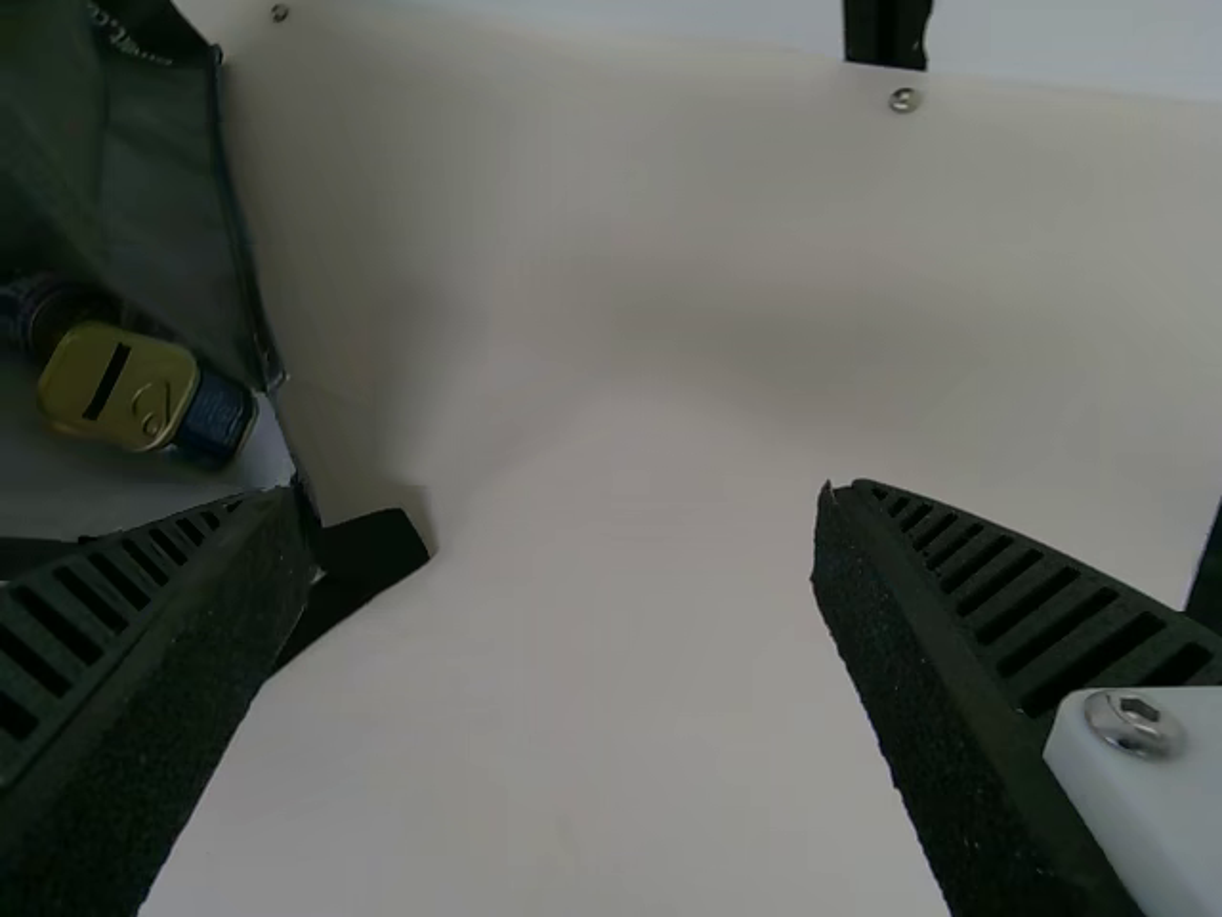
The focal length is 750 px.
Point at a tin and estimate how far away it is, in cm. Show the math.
Pixel: (119, 388)
Endpoints: (43, 368), (252, 422)
Apparent size = √((252 - 43)² + (422 - 368)²) = 216 px
True size ≈ 11.3 cm
Depth = focal length · true size / apparent size = 750 · 11.3 / 216 = 39.2 cm
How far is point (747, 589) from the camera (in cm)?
29.6
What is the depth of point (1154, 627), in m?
0.08
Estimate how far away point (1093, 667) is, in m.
0.07
